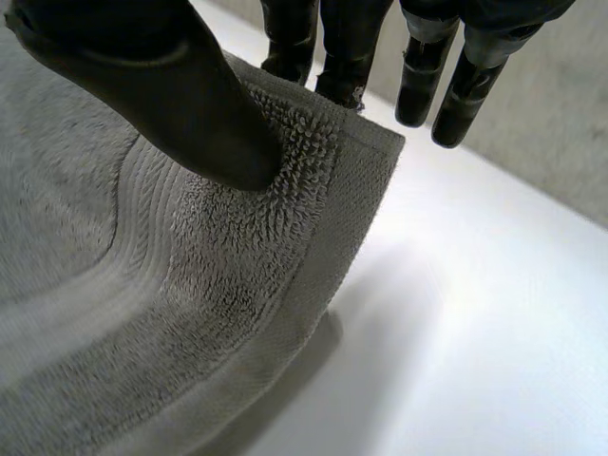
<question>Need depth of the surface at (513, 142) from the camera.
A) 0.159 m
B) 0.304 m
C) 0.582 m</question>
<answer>C) 0.582 m</answer>
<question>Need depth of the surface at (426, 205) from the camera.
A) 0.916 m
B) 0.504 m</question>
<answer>B) 0.504 m</answer>
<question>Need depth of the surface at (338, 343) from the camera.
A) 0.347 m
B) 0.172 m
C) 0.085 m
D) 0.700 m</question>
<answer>A) 0.347 m</answer>
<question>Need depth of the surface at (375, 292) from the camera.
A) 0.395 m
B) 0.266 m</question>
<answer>A) 0.395 m</answer>
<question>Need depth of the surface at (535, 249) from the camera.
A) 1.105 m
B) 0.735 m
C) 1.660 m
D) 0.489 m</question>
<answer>D) 0.489 m</answer>
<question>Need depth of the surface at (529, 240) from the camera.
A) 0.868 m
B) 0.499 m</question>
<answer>B) 0.499 m</answer>
